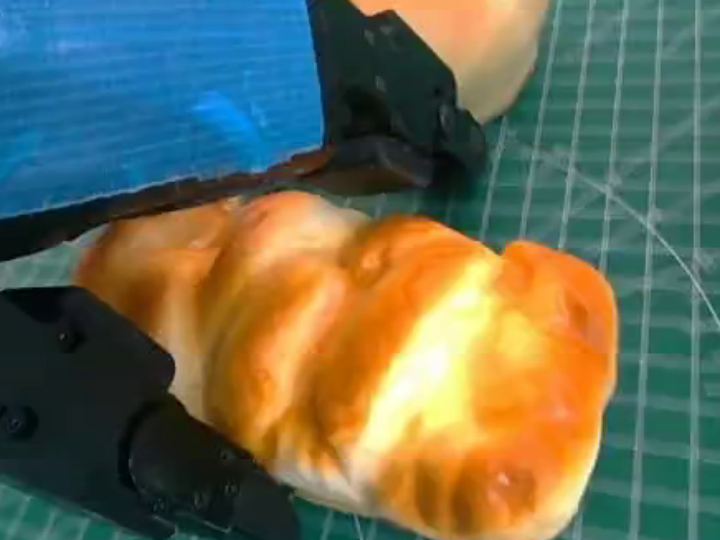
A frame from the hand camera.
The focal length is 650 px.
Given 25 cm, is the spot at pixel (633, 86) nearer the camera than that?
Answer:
yes
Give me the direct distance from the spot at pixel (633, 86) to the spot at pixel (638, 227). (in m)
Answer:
Approximately 0.049 m.
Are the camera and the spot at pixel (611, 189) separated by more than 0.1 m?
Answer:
yes
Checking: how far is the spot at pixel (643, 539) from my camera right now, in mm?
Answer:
Roughly 121 mm from the viewpoint.
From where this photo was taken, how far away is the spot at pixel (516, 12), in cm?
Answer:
16.4 cm, roughly.
